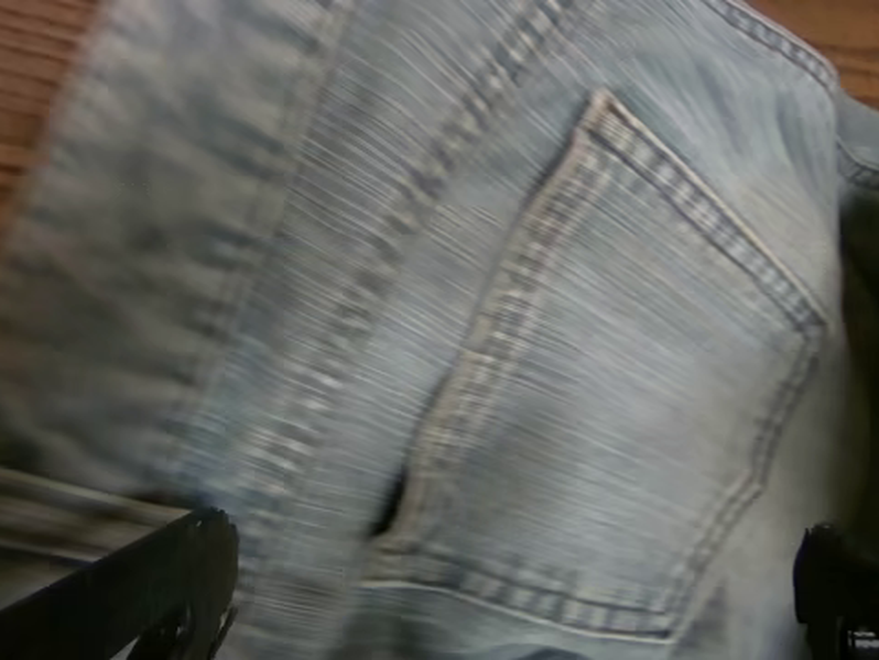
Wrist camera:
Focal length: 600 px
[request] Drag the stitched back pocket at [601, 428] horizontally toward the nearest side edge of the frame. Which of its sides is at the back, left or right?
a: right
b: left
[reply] b
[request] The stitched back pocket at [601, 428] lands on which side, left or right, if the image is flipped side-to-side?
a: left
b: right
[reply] a
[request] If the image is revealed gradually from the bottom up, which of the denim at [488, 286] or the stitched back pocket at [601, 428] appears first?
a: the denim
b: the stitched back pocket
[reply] b
